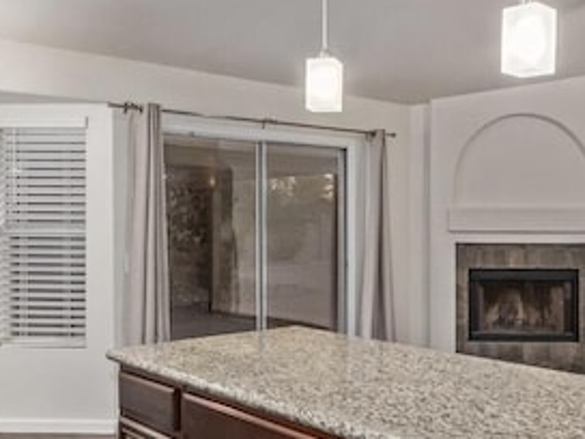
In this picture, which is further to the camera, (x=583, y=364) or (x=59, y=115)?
(x=583, y=364)

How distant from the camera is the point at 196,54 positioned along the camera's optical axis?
4.90m

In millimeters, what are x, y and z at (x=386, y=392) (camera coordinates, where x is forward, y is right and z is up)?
(1981, 266, -488)

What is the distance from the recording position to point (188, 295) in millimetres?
5465

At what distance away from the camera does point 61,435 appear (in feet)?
15.5

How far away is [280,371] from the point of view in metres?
2.27

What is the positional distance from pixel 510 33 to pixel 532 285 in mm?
4852

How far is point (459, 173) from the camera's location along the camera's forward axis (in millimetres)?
6533

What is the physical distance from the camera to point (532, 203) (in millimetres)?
6279

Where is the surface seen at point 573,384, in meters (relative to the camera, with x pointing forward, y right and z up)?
(2.08, 0.84, -0.49)

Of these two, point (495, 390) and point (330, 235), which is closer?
point (495, 390)

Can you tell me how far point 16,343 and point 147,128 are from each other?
1.69 meters

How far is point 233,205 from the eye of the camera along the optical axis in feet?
19.0

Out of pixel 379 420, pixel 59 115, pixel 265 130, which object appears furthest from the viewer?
pixel 265 130

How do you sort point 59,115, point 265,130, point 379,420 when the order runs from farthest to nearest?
point 265,130, point 59,115, point 379,420

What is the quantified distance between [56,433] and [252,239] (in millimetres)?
2078

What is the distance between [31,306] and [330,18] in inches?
108

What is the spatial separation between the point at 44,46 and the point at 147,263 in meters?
1.54

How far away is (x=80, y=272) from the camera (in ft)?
15.9

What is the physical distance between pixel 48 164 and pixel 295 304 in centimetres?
245

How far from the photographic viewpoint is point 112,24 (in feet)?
13.9

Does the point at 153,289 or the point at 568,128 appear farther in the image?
the point at 568,128

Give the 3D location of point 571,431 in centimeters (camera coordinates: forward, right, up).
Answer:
(159, 64, -49)
